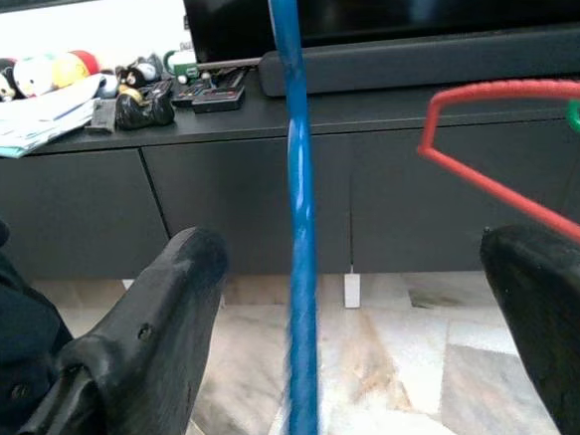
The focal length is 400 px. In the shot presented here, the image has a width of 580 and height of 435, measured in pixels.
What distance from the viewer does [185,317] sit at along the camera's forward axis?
0.231ft

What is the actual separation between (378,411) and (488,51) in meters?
0.76

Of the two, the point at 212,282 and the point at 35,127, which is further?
the point at 35,127

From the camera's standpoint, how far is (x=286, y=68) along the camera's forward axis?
0.13 meters

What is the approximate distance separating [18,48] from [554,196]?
1330 mm

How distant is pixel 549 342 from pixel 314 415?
48 mm

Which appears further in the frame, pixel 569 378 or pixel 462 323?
pixel 462 323

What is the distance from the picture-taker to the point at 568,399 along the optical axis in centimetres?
7.0

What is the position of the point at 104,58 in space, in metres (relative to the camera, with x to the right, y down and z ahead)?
(-0.499, -0.430, 1.081)

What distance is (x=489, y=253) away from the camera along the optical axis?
9.4 cm

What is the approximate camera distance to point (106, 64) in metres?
1.09

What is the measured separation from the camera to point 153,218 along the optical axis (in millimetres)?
850

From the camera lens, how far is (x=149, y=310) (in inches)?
2.51

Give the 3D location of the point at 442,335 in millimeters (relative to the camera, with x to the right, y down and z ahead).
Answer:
(374, 290, 979)

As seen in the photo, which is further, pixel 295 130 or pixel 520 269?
pixel 295 130

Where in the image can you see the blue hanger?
[296,184]

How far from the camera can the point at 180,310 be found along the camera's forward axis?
68 millimetres

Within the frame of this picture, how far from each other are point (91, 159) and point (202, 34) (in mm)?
365
